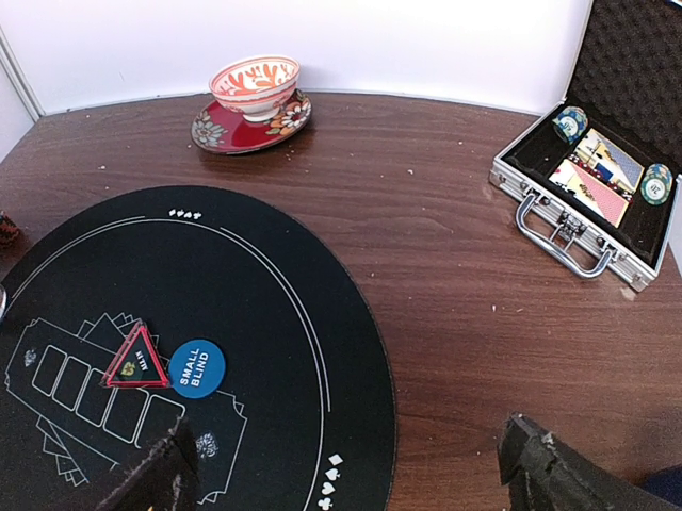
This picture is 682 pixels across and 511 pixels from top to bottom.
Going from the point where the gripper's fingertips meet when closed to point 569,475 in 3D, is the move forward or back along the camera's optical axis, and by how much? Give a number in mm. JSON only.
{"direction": "back", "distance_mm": 34}

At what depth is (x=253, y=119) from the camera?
431 mm

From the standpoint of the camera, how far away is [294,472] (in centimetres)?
21.2

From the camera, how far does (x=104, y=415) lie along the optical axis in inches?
9.04

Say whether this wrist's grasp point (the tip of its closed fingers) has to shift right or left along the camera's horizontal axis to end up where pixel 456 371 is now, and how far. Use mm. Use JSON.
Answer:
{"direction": "right", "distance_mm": 81}

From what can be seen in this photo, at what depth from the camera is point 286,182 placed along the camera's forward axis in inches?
14.74

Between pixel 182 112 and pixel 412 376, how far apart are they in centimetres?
47.9

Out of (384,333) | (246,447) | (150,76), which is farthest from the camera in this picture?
(150,76)

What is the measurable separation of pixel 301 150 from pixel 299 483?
0.34 metres

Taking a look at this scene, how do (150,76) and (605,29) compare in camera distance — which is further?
(150,76)

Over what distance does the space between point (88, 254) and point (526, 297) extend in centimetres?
44.1

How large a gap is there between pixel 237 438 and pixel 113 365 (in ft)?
0.42

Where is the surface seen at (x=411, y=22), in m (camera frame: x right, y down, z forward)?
(0.086, -0.303, 0.405)

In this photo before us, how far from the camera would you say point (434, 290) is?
0.966 ft

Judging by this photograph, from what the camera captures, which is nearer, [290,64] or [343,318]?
[343,318]

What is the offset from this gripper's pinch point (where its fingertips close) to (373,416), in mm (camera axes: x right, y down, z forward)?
(17, 60, 142)

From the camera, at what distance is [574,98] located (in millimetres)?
402

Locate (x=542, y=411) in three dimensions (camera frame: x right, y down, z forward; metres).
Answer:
(0.149, 0.120, 0.228)

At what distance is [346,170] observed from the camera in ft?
1.25

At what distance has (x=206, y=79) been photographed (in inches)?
20.38

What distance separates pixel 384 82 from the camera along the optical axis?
1.603 ft

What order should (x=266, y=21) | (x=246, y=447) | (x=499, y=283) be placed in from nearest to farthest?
(x=246, y=447) < (x=499, y=283) < (x=266, y=21)

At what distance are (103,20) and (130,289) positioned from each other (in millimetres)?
486

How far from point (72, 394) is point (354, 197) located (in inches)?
12.98

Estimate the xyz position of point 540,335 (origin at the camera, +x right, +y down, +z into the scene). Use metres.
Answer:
(0.161, 0.069, 0.264)

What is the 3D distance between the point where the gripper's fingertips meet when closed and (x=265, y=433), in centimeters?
16.5

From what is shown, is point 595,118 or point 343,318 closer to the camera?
point 343,318
